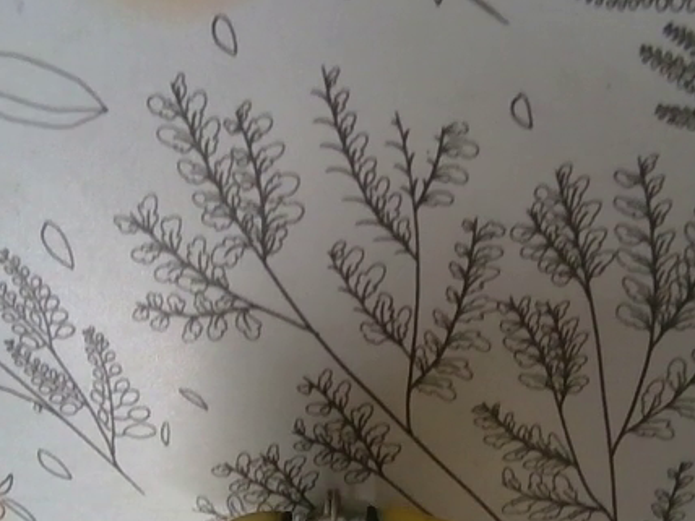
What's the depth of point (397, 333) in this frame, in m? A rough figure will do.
About 0.09 metres

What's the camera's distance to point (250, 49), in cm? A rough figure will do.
About 8 centimetres

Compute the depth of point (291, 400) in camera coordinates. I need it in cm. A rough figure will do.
About 9 centimetres

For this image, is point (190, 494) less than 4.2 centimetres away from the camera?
No

